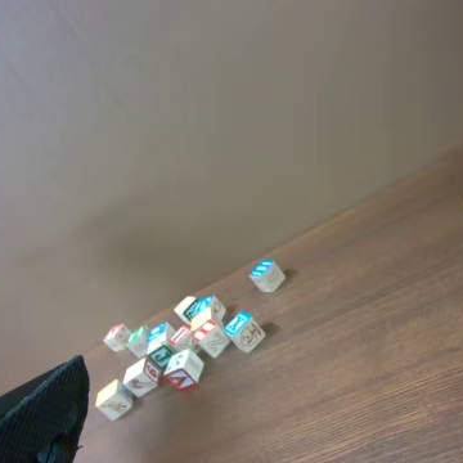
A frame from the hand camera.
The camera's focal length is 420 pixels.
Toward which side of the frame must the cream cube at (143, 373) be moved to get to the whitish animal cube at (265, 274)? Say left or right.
right

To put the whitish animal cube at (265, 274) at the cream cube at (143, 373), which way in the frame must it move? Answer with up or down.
down

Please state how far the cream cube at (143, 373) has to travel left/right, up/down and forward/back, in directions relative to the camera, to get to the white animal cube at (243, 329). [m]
0.130 m right, then 0.067 m up, then 0.053 m back

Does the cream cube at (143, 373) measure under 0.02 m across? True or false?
false

